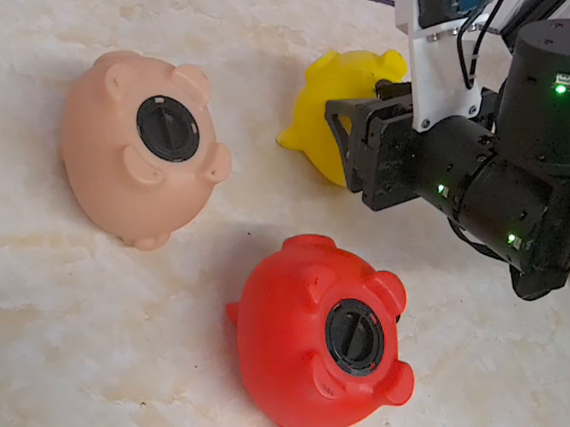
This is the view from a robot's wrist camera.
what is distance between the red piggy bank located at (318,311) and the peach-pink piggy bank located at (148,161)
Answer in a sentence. The distance from the red piggy bank located at (318,311) to the peach-pink piggy bank located at (148,161) is 130 millimeters.
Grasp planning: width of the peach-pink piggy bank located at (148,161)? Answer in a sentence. For the peach-pink piggy bank located at (148,161), the width is 99 millimeters.
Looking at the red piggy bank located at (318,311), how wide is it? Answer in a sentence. A grasp on the red piggy bank located at (318,311) requires a jaw opening of about 113 millimeters.
